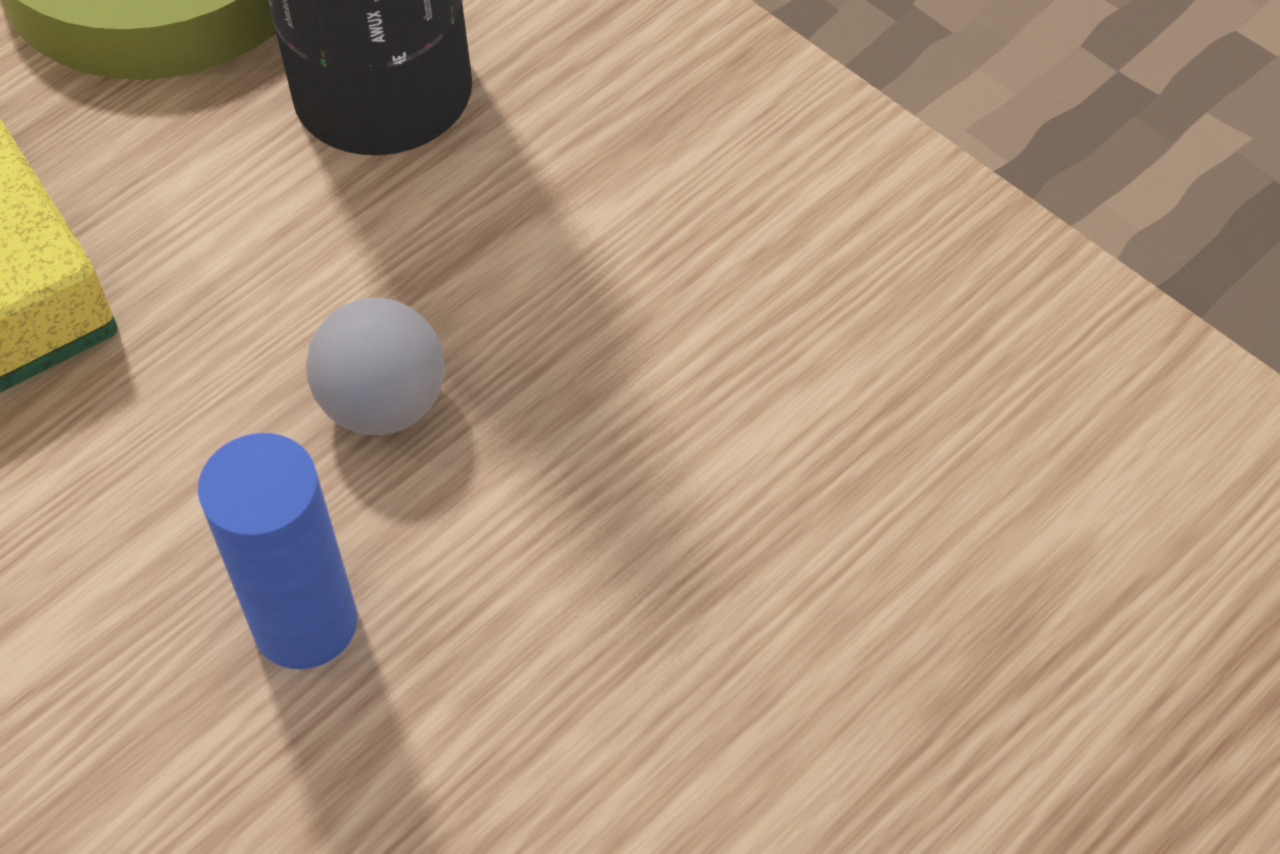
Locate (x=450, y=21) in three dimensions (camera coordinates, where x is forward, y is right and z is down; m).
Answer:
(0.631, -0.059, -0.126)

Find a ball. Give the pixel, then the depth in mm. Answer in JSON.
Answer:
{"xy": [375, 366], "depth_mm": 569}

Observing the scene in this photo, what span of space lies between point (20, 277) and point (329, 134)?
114mm

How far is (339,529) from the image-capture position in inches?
22.95

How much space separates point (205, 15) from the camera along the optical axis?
2.168 ft

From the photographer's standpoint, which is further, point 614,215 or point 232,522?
point 614,215

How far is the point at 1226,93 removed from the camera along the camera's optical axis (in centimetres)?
179.0

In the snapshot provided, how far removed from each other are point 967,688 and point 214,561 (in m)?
0.214

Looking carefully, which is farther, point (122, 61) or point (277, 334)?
point (122, 61)

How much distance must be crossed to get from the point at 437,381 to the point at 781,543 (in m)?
0.109

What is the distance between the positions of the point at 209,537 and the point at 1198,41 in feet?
4.726

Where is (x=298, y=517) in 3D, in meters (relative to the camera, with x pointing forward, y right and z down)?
(0.499, -0.084, 0.022)

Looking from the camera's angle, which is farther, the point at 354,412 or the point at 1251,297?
the point at 1251,297

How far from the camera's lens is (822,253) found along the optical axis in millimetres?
633

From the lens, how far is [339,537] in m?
0.581

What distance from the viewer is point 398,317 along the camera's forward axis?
0.577 m

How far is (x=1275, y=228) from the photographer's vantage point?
1.708 meters

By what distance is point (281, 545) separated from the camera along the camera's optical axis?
0.503 meters
